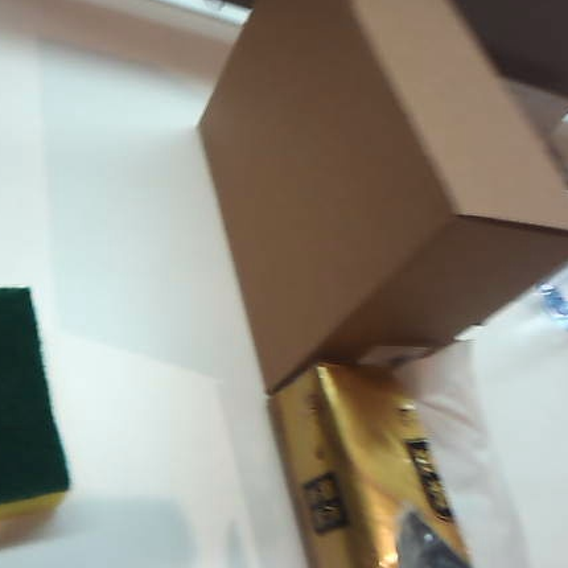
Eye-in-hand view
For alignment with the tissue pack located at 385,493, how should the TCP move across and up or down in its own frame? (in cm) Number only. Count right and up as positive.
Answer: 8.5, -14.2
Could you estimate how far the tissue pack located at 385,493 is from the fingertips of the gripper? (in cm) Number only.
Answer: 21.8
